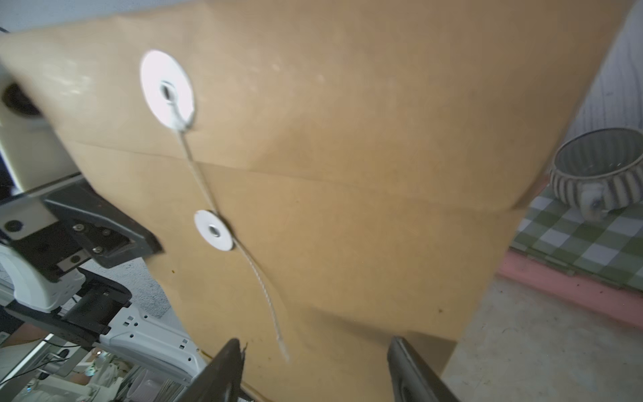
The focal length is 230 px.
Of the spot at column 541, row 180 and the spot at column 155, row 261, the shallower in depth is the spot at column 541, row 180.
Of the spot at column 196, row 238 and the spot at column 405, row 346, the shallower in depth is the spot at column 405, row 346.
Of the spot at column 154, row 140 and the spot at column 136, row 18, the shallower in depth is the spot at column 136, row 18.
The depth of the spot at column 235, row 220 is 4 inches.
As the crow flies, the spot at column 155, row 261 to the spot at column 196, row 238 is 3 inches.
